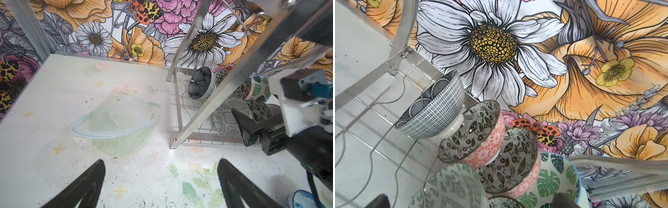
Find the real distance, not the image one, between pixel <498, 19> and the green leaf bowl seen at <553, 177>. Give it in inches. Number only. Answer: 12.0
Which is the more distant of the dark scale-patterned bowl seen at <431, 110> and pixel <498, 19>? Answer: pixel <498, 19>
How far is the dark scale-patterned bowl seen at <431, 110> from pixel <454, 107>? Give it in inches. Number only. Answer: 1.2
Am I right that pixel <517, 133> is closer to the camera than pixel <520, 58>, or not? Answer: Yep
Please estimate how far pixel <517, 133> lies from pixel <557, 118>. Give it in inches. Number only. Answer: 8.3
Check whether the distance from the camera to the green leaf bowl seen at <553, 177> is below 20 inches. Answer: Yep
